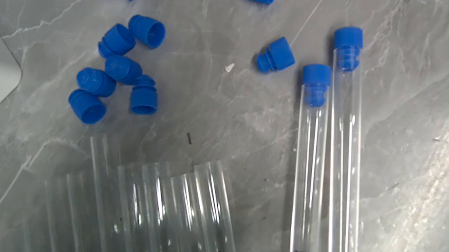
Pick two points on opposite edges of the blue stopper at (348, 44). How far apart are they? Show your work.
Real size: about 2.2 cm
Edges: (348, 27), (348, 71)
Size in pixels = 71 - 27 = 44 px
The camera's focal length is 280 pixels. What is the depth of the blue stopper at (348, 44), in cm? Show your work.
Distance from the camera = focal length * real size / size in pixels = 280 * 2.2 / 44 = 14.0 cm
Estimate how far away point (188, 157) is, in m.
0.17
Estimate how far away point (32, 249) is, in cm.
17.6
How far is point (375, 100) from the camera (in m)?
0.16
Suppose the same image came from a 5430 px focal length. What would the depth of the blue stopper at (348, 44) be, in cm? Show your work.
Distance from the camera = focal length * real size / size in pixels = 5430 * 2.2 / 44 = 271.5 cm
